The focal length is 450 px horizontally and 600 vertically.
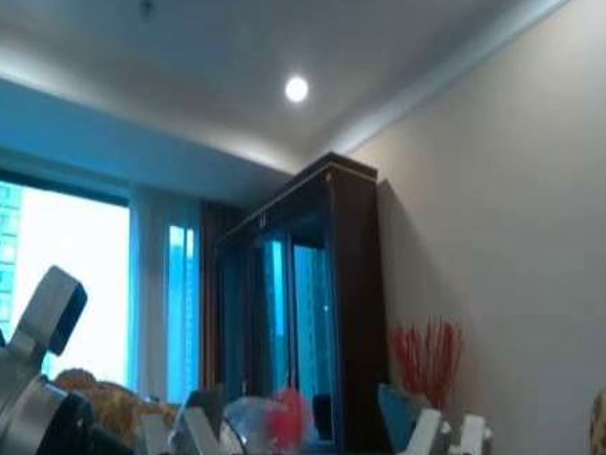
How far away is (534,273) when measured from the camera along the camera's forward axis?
2143mm

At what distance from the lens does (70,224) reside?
343.8cm

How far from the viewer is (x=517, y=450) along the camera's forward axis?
207.2 cm

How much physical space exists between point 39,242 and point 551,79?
3.387 meters

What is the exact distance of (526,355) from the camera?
211.3cm

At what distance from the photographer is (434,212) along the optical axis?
104.08 inches

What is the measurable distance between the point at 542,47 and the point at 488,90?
0.955 ft

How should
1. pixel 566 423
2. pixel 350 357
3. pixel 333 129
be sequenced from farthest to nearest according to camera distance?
pixel 333 129 > pixel 350 357 > pixel 566 423

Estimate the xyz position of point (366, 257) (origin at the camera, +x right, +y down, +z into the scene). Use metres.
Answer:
(0.384, 0.140, 2.794)

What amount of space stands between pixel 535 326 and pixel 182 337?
2.633m

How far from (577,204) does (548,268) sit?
0.238 meters

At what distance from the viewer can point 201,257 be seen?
3.883 meters

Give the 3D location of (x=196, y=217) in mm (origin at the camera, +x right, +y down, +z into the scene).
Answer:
(-957, -67, 3963)

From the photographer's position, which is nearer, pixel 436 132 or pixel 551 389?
pixel 551 389

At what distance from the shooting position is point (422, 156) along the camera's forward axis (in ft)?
9.124

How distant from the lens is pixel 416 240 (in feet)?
8.947

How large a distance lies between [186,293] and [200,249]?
0.319m

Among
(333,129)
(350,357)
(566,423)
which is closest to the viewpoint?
(566,423)

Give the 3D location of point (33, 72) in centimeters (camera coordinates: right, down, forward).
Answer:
(-143.9, -62.0, 233.8)

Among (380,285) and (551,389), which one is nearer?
(551,389)

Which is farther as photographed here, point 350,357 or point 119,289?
point 119,289

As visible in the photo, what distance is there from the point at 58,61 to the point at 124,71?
1.186ft

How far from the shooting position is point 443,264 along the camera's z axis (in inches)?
100.41
